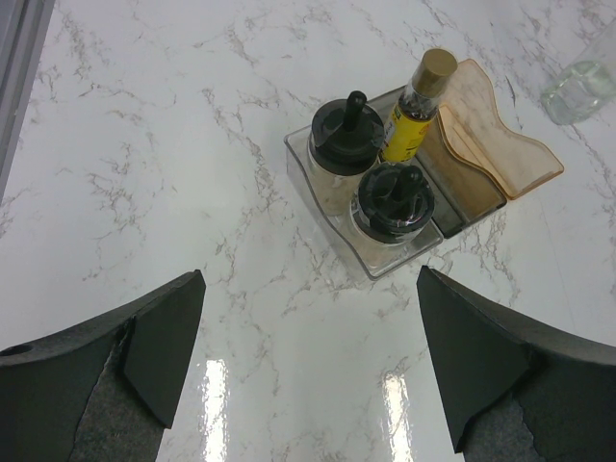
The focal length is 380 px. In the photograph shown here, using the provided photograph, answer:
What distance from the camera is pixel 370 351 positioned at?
361mm

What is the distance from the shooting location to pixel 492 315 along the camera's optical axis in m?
0.094

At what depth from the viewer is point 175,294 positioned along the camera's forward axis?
121mm

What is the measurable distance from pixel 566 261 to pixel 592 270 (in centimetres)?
3.1

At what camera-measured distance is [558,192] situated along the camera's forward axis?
1.465 ft

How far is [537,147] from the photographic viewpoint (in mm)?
390

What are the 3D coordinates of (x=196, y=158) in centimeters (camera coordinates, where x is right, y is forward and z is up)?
(-12.8, 41.2, 8.1)

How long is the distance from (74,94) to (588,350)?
512 mm

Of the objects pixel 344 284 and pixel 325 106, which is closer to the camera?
pixel 325 106

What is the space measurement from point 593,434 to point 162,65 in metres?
0.508

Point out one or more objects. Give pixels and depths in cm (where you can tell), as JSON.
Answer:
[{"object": "clear bin", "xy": [325, 205]}, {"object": "orange bin", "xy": [520, 154], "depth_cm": 40.3}]

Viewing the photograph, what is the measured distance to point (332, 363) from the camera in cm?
35.4

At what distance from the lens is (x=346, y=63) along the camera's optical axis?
0.481 m

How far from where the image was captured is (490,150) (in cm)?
44.6

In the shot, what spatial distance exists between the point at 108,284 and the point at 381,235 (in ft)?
0.856

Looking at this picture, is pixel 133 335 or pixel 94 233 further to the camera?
pixel 94 233

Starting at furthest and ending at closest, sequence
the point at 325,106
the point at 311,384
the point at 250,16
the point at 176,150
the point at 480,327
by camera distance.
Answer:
the point at 250,16, the point at 176,150, the point at 311,384, the point at 325,106, the point at 480,327

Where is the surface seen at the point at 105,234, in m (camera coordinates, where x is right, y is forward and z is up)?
(-0.207, 0.373, -0.002)
